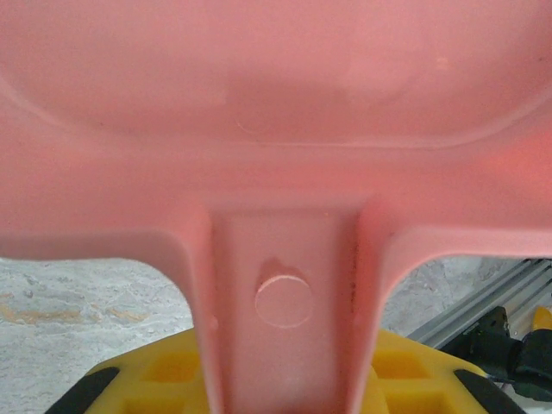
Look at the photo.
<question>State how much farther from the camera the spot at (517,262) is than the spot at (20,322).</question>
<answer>about 15.1 in</answer>
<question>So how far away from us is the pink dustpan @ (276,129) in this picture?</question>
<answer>about 2.8 in</answer>
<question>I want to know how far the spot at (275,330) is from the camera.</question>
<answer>about 2.2 in</answer>
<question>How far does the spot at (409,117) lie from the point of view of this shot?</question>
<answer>about 2.7 in</answer>
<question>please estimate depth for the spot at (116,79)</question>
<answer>about 2.7 in</answer>
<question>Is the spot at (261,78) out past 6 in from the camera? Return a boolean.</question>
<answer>false</answer>
